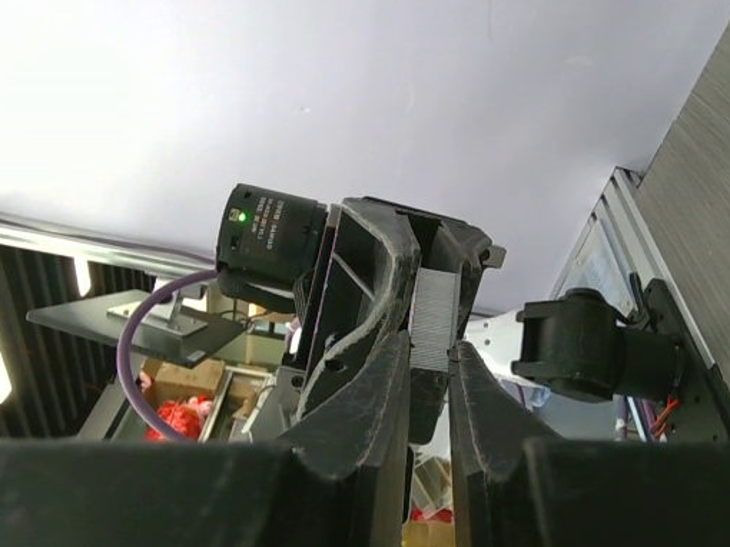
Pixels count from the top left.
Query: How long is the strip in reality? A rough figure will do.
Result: 1 in.
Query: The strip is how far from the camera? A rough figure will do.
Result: 6 in.
